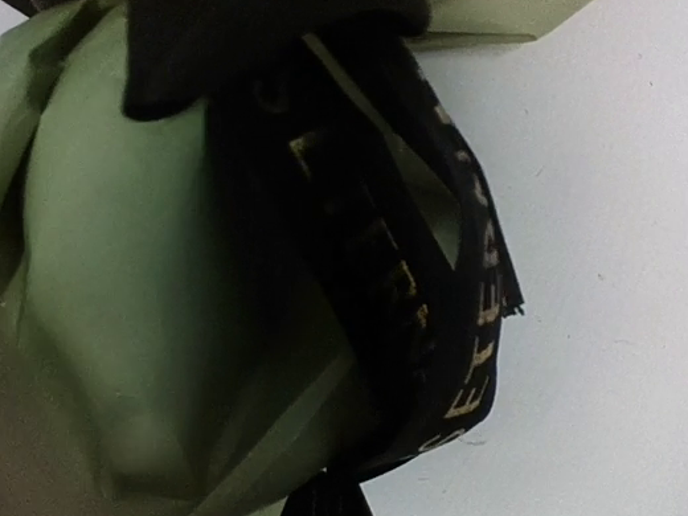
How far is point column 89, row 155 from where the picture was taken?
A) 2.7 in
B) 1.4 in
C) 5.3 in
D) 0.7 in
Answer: A
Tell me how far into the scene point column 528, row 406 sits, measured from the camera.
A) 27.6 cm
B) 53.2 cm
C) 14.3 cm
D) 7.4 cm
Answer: C
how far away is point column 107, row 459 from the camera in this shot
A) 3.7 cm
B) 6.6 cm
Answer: B
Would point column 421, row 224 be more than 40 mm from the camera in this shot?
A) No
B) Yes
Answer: B
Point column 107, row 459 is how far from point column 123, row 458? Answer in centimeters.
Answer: 0.3 cm
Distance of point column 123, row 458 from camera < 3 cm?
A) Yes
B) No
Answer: B
